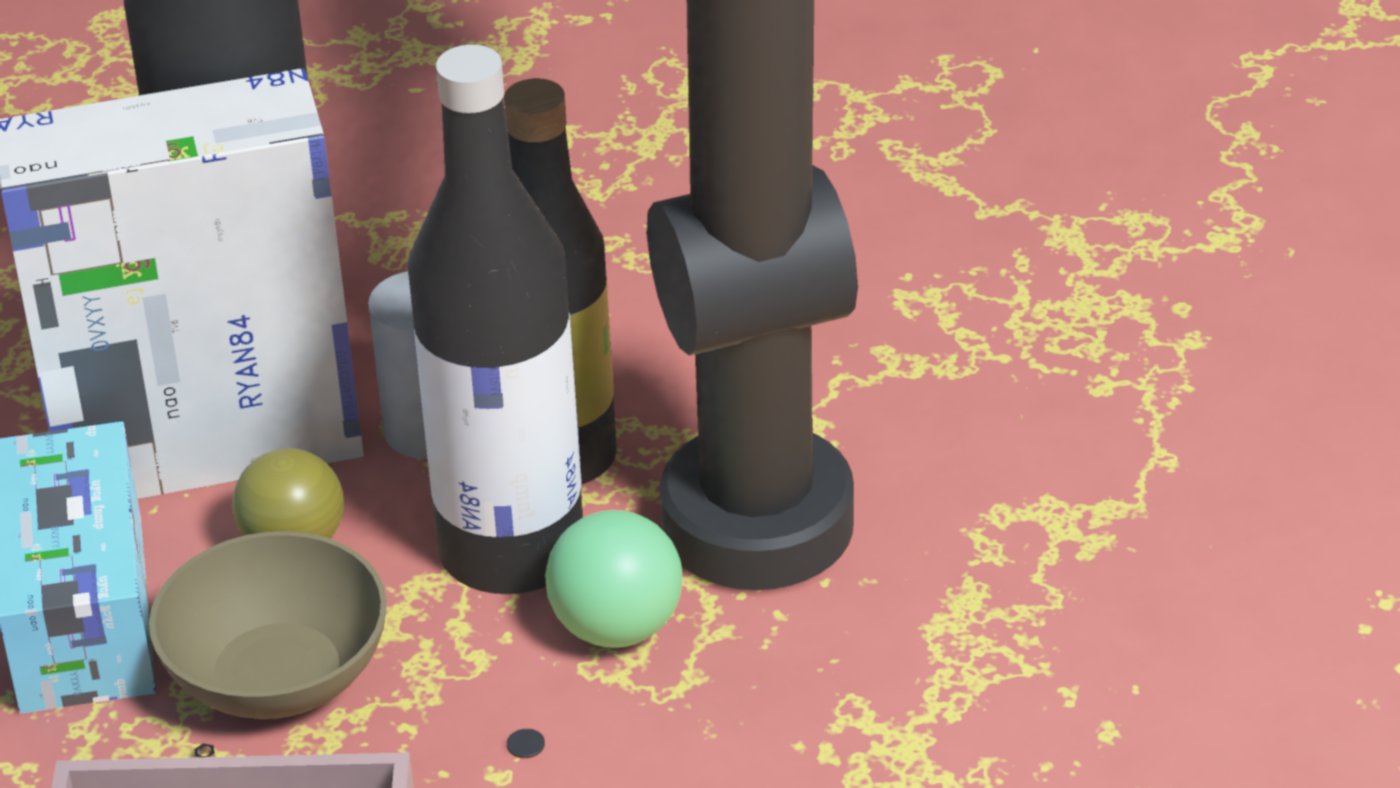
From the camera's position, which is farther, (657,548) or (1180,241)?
(1180,241)

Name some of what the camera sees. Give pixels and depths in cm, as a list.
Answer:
- coin (525, 743): 167.8 cm

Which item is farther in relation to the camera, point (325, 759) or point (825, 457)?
point (825, 457)

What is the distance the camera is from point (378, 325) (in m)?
1.794

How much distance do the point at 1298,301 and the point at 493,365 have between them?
1.651ft

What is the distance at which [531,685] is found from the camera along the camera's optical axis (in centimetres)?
171.1

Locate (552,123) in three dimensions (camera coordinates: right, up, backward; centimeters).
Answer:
(-7.2, 13.2, -169.0)

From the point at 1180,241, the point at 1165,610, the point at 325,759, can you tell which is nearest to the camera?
the point at 325,759

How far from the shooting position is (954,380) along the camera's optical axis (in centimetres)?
187.8

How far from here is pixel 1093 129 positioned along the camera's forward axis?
2049mm

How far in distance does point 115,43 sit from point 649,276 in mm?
413

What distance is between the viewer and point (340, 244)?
198.6cm

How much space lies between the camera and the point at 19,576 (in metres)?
1.682

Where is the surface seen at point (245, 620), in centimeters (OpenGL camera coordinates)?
(-22.8, -11.4, -174.0)

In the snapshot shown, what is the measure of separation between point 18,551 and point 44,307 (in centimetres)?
12.5

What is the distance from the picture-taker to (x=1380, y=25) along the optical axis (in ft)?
6.960

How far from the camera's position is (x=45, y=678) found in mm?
1693

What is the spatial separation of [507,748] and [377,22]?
0.635 m
